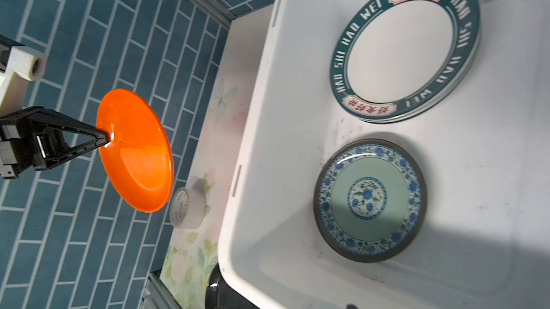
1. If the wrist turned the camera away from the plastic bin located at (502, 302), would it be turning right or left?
Left.
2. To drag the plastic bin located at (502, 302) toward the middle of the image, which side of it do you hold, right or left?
Left.
